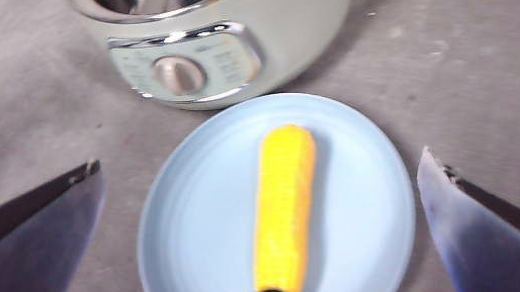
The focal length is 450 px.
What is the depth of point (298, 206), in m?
0.313
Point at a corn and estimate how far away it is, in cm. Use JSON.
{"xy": [287, 161], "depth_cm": 32.6}
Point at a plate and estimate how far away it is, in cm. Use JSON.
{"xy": [194, 237], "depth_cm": 34.9}
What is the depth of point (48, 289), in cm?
9.3
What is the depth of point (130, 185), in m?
0.404
